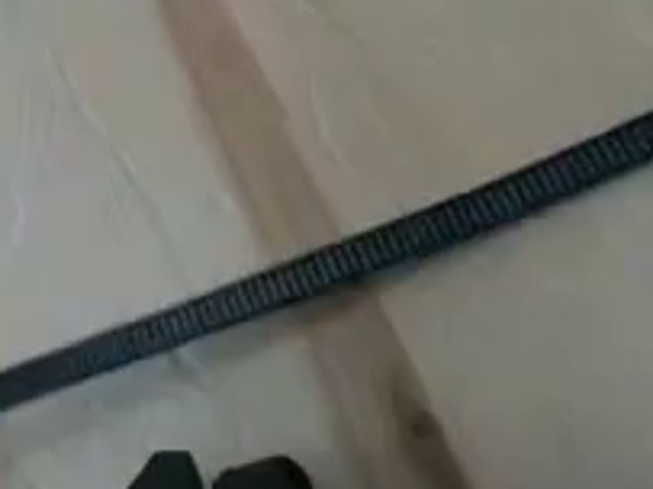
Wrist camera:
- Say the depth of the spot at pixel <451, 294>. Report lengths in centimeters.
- 10.6cm
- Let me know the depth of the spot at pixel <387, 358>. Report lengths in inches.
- 4.1in
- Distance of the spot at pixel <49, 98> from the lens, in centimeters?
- 12.5cm
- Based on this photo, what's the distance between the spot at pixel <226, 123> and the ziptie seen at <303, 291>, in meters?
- 0.022m
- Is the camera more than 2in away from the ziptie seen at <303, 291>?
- Yes
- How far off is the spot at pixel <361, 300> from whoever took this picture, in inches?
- 4.2in
